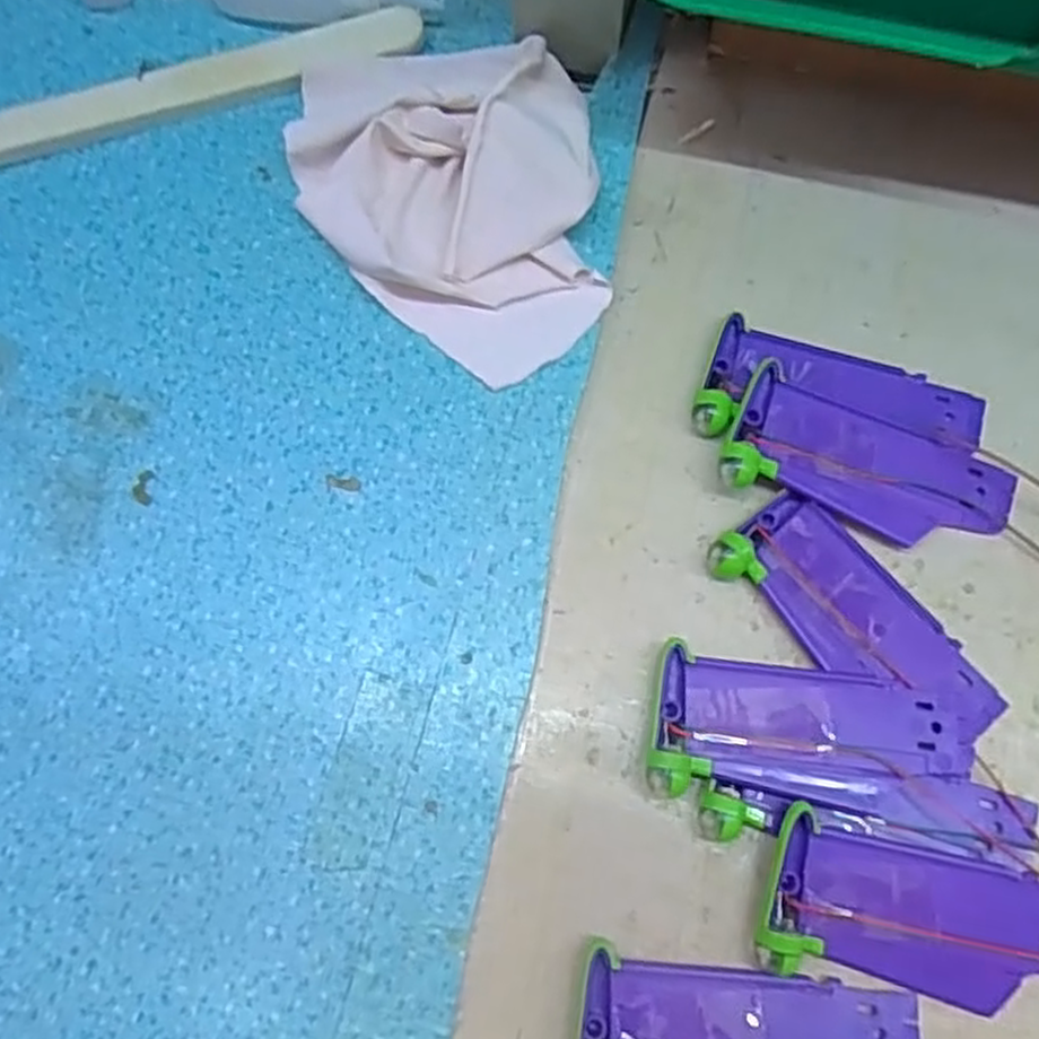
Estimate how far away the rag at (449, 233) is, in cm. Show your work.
Edges: (491, 46), (491, 389)
Actual size ≈ 12.0 cm
Size in the image = 389 − 46 = 343 px
Focal length ≈ 870 px
Depth = focal length × actual size / size in the image = 870 × 12.0 / 343 = 30.4 cm
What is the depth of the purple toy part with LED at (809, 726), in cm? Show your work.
Edges: (653, 714), (971, 752)
Actual size ≈ 9.3 cm
Size in the image = √((971 − 653)² + (752 − 714)²) = 320 px
Depth = focal length × actual size / size in the image = 870 × 9.3 / 320 = 25.3 cm
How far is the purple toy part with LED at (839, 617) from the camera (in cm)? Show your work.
Edges: (744, 523), (985, 730)
Actual size ≈ 9.6 cm
Size in the image = √((985 − 744)² + (730 − 523)²) = 318 px
Depth = focal length × actual size / size in the image = 870 × 9.6 / 318 = 26.3 cm
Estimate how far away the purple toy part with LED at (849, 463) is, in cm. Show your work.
Edges: (736, 413), (999, 533)
Actual size ≈ 9.1 cm
Size in the image = √((999 − 736)² + (533 − 413)²) = 289 px
Depth = focal length × actual size / size in the image = 870 × 9.1 / 289 = 27.4 cm
